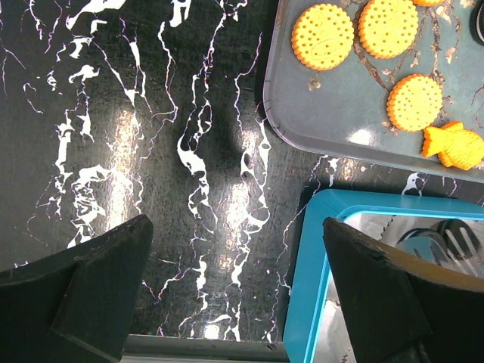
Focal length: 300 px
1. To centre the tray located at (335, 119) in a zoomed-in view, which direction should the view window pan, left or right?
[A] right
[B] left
A
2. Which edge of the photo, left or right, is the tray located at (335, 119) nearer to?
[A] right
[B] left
A
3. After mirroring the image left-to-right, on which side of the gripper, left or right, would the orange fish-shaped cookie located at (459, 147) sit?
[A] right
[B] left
B
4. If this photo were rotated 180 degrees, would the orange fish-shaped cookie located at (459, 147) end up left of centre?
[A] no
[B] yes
B
